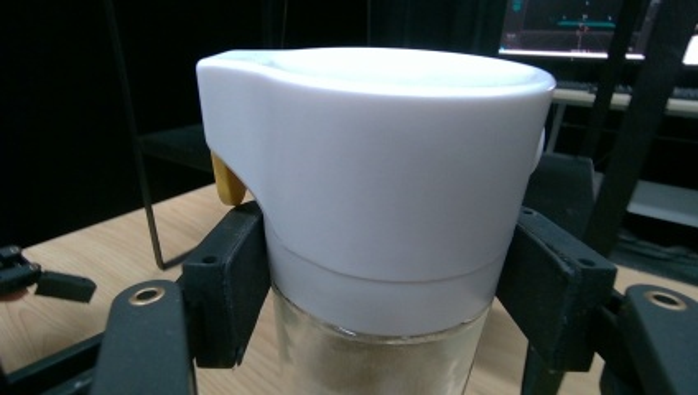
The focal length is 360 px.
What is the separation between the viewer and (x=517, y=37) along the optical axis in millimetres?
1501

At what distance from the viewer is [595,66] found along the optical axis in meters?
1.423

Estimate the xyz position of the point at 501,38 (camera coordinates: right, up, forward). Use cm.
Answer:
(65.7, 68.3, 153.1)

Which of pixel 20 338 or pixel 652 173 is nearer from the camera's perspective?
pixel 20 338

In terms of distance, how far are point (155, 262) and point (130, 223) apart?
106mm

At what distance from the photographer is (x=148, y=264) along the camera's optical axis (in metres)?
0.343

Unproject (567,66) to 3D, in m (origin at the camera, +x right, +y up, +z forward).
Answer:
(0.903, 0.540, 1.467)

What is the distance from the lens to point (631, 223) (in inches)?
56.68

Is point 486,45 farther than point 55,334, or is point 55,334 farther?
point 486,45

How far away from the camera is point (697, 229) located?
52.83 inches

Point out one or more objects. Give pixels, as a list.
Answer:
- jar [379, 190]

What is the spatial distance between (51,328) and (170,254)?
0.113 m

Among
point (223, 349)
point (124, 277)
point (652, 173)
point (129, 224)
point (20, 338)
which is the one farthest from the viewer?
point (652, 173)

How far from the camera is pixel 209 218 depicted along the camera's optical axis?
440 mm

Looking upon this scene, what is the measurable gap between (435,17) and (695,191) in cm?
126.8

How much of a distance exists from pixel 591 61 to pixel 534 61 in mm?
208

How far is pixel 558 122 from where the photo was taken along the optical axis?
148.9 cm

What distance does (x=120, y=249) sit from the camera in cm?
36.6
